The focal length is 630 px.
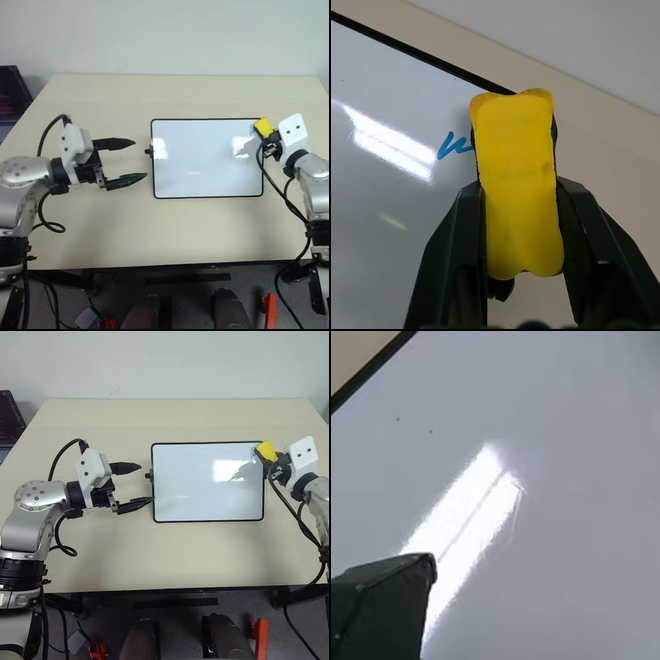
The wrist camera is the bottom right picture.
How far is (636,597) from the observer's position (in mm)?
204

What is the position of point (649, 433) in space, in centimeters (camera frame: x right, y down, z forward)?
(6.1, -2.5, 24.5)

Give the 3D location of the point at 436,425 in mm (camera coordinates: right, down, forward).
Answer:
(-19, -23, 214)

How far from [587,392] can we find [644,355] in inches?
1.62

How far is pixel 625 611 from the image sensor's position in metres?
0.200

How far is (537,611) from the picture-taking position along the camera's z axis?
0.188 metres

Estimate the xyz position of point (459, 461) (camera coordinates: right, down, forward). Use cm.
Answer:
(-1.1, -1.1, 20.9)

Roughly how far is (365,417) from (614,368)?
4.21 inches

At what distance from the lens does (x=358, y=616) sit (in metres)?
0.075

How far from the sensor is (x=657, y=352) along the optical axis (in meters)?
0.272

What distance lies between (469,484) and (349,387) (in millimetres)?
50

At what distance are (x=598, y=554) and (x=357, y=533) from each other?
77mm

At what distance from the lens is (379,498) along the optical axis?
0.635 feet

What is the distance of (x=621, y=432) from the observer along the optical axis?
0.240 metres

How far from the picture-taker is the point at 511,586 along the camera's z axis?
7.50 inches

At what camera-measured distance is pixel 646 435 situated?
24.4 centimetres

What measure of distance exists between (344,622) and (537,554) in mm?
130

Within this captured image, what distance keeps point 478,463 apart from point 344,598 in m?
0.136
